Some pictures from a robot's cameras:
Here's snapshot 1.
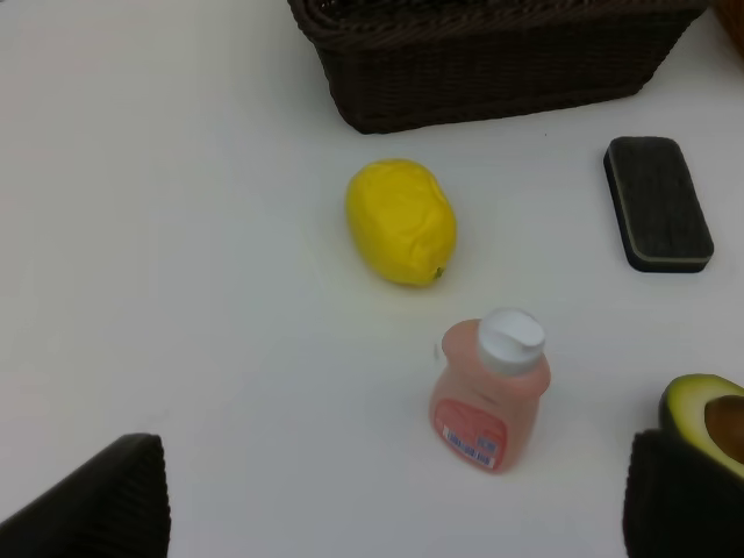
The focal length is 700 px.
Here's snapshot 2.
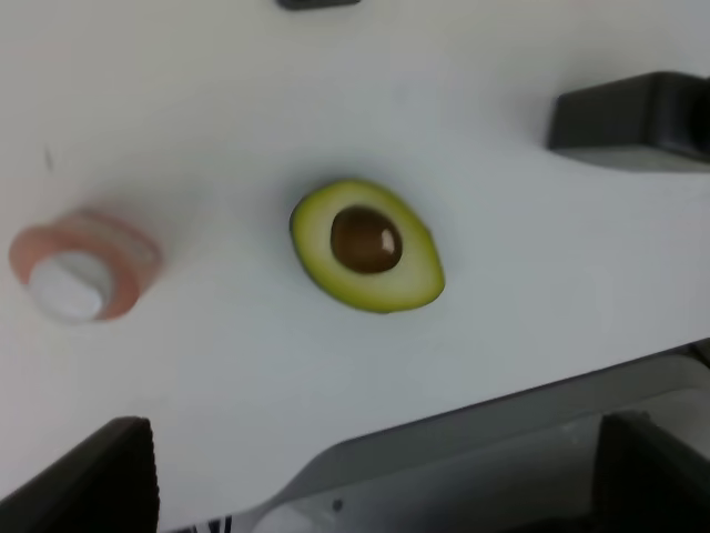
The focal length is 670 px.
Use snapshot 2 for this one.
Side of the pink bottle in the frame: left.
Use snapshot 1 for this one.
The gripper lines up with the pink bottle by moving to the right.
